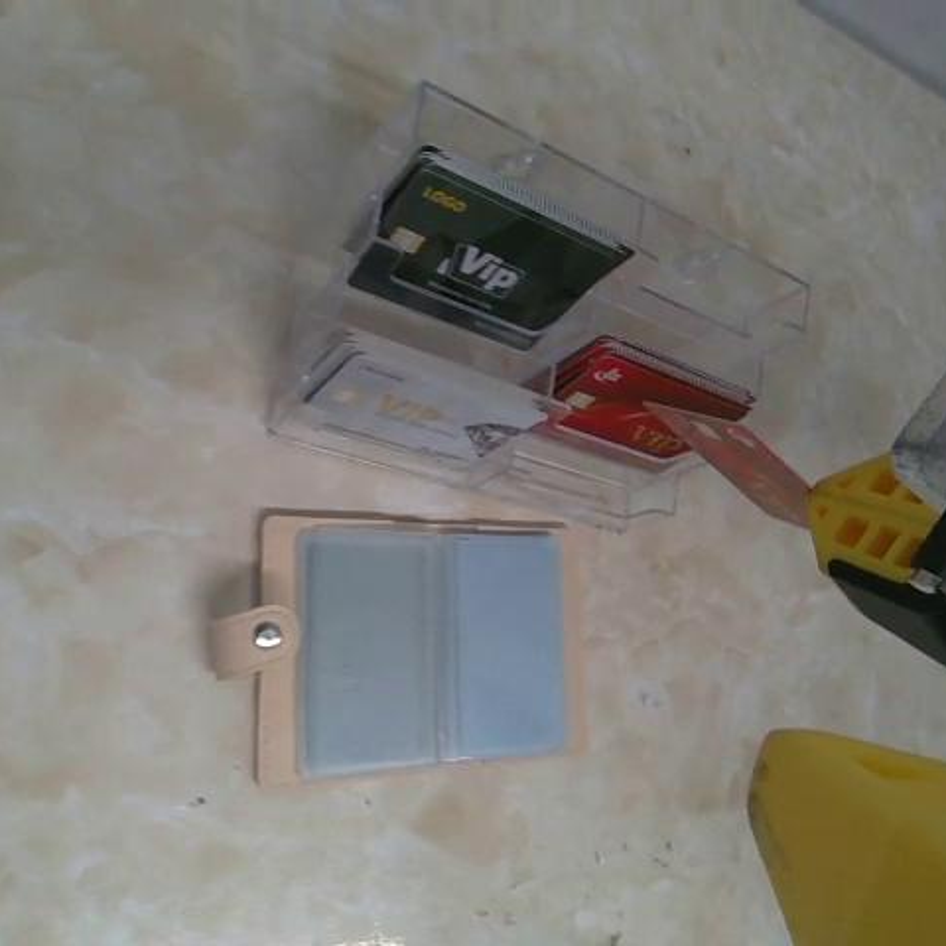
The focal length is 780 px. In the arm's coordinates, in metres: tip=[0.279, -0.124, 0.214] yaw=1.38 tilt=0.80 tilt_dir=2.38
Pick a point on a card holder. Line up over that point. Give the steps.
Card holder: pixel (428, 649)
Spot straight below the gripper: (80, 677)
Offset right in the image ≈ 0.137 m
Offset up in the image ≈ 0.009 m
Image right, in the arm's axes = (cos(yaw), sin(yaw)) = (cos(1.38), sin(1.38)) = (0.190, 0.982)
Image up, in the arm's axes = (-sin(yaw), cos(yaw)) = (-0.982, 0.190)
Move = offset right × image right + offset up × image up = 0.137 × (0.190, 0.982) + 0.009 × (-0.982, 0.190) = (0.017, 0.136) m
New position = tip + move = (0.279, -0.124) + (0.017, 0.136) = (0.296, 0.012) m
Distance to move = √(0.017² + 0.136²) = 0.137 m
Lined up before moving (within 0.02 m)? 0.137 ≥ 0.02, so no
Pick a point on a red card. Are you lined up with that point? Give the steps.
Red card: pixel (726, 444)
Spot straight below the gripper: (80, 677)
Offset right in the image ≈ 0.203 m
Offset up in the image ≈ 0.084 m
Image right, in the arm's axes = (cos(yaw), sin(yaw)) = (cos(1.38), sin(1.38)) = (0.190, 0.982)
Image up, in the arm's axes = (-sin(yaw), cos(yaw)) = (-0.982, 0.190)
Move = offset right × image right + offset up × image up = 0.203 × (0.190, 0.982) + 0.084 × (-0.982, 0.190) = (-0.044, 0.215) m
New position = tip + move = (0.279, -0.124) + (-0.044, 0.215) = (0.235, 0.091) m
Distance to move = √((-0.044)² + 0.215²) = 0.219 m
Lined up (within 0.02 m)? 0.219 ≥ 0.02, so no
